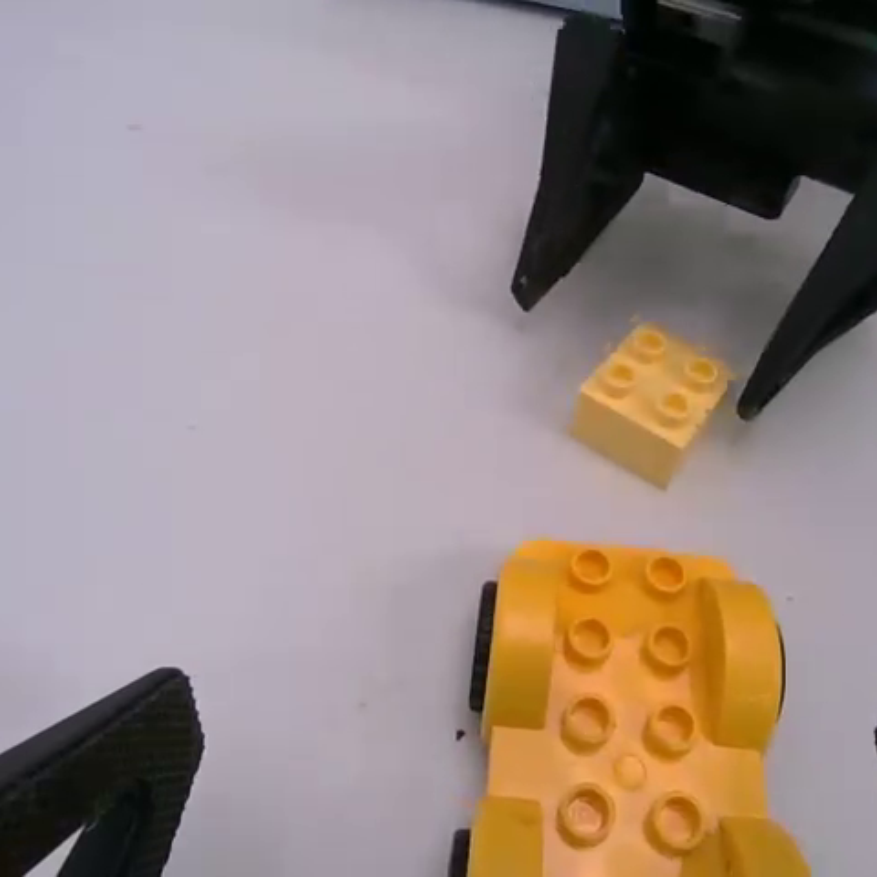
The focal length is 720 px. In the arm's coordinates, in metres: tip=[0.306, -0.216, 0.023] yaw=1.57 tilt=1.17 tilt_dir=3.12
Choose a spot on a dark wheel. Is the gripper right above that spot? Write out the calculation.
Dark wheel: pixel (483, 634)
Going straight down, the gripper lands at: (530, 791)
Offset right in the picture ≈ -0.010 m
Offset up in the picture ≈ 0.028 m
Picture right, in the arm's axes = (cos(yaw), sin(yaw)) = (cos(1.57), sin(1.57)) = (0.001, 1.000)
Picture up, in the arm's axes = (-sin(yaw), cos(yaw)) = (-1.000, 0.001)
Move = offset right × picture right + offset up × picture up = -0.010 × (0.001, 1.000) + 0.028 × (-1.000, 0.001) = (-0.028, -0.010) m
Goal = tip + move = (0.306, -0.216) + (-0.028, -0.010) = (0.278, -0.226) m
Length of the move = √((-0.028)² + (-0.010)²) = 0.030 m
Lined up (within 0.02 m)? 0.030 ≥ 0.02, so no
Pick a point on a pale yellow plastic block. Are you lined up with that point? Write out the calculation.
Pale yellow plastic block: pixel (645, 402)
Going straight down, the gripper lands at: (530, 791)
Offset right in the picture ≈ 0.029 m
Offset up in the picture ≈ 0.096 m
Picture right, in the arm's axes = (cos(yaw), sin(yaw)) = (cos(1.57), sin(1.57)) = (0.001, 1.000)
Picture up, in the arm's axes = (-sin(yaw), cos(yaw)) = (-1.000, 0.001)
Move = offset right × picture right + offset up × picture up = 0.029 × (0.001, 1.000) + 0.096 × (-1.000, 0.001) = (-0.096, 0.029) m
Goal = tip + move = (0.306, -0.216) + (-0.096, 0.029) = (0.210, -0.187) m
Length of the move = √((-0.096)² + 0.029²) = 0.100 m
Lined up (within 0.02 m)? 0.100 ≥ 0.02, so no
